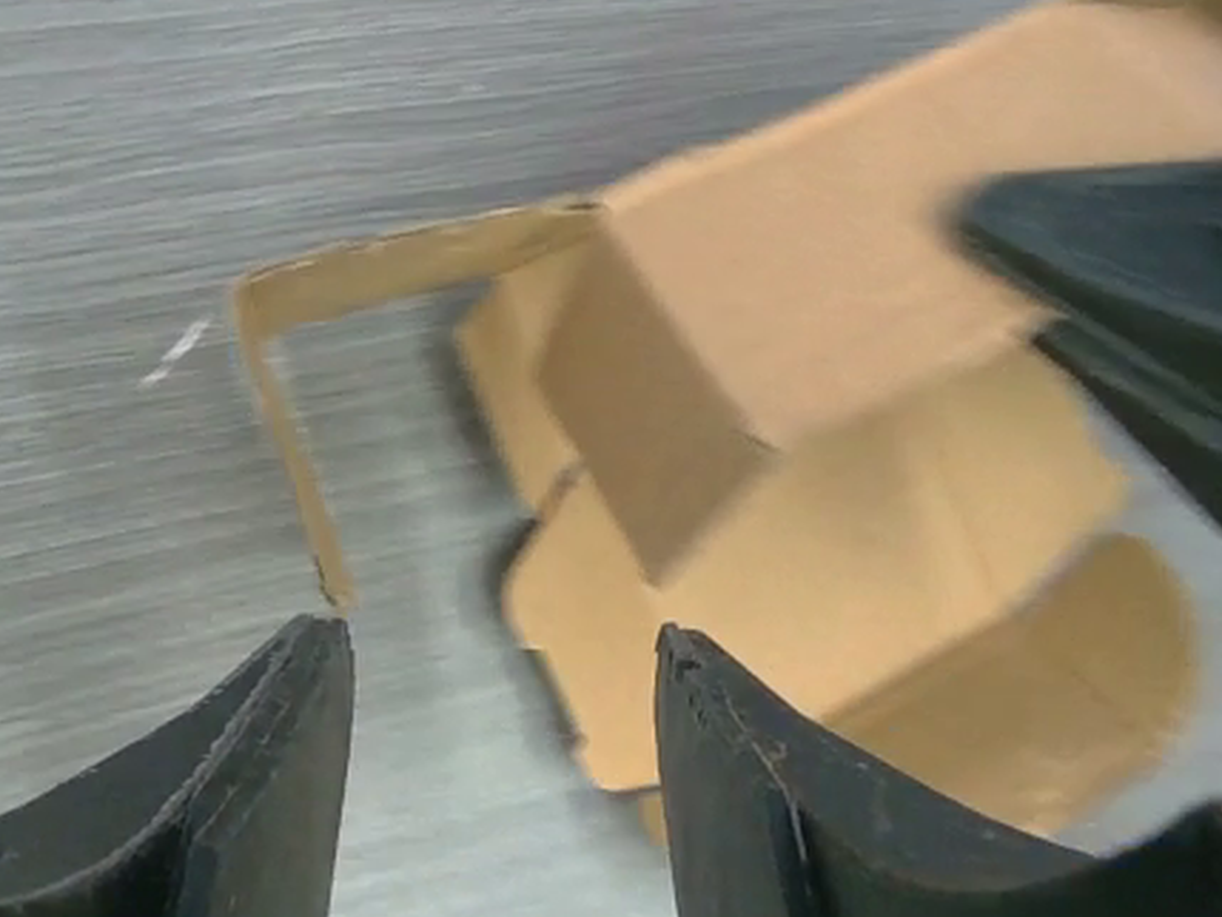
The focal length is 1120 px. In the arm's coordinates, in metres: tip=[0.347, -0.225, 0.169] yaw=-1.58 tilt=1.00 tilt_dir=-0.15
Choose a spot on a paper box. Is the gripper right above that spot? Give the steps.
Paper box: pixel (867, 365)
Spot straight below the gripper: (377, 639)
Error right in the image ≈ 0.063 m
Error up in the image ≈ 0.045 m
Image right, in the arm's axes = (cos(yaw), sin(yaw)) = (cos(-1.58), sin(-1.58)) = (-0.009, -1.000)
Image up, in the arm's axes = (-sin(yaw), cos(yaw)) = (1.000, -0.009)
Move = error right × image right + error up × image up = 0.063 × (-0.009, -1.000) + 0.045 × (1.000, -0.009) = (0.044, -0.063) m
New position = tip + move = (0.347, -0.225) + (0.044, -0.063) = (0.391, -0.288) m
Length of the move = √(0.044² + (-0.063)²) = 0.077 m
Lined up (within 0.02 m)? 0.077 ≥ 0.02, so no
